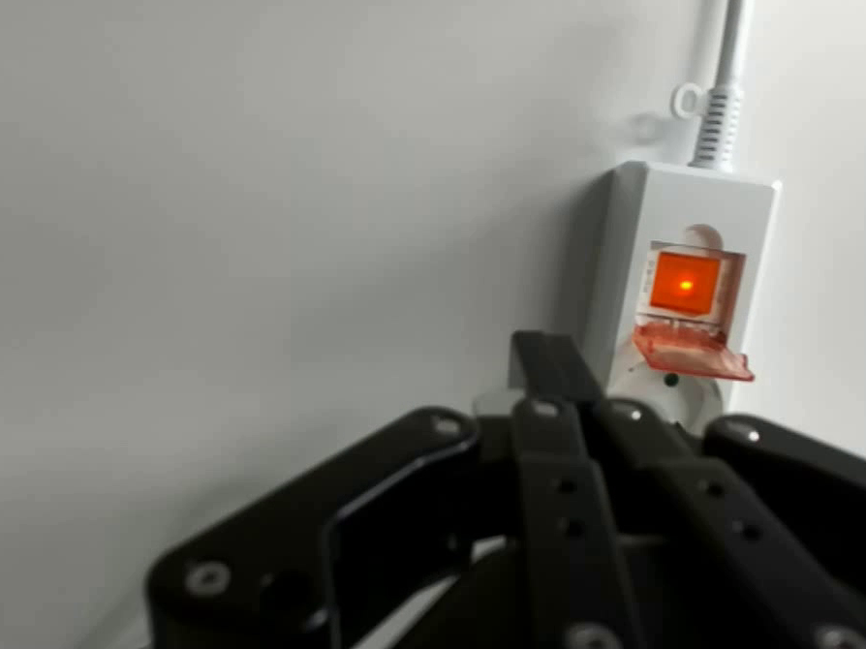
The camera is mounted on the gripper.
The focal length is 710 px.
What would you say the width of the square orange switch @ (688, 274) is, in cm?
Just about 2.2 cm.
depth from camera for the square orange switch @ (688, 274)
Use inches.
About 9.9 in from the camera.
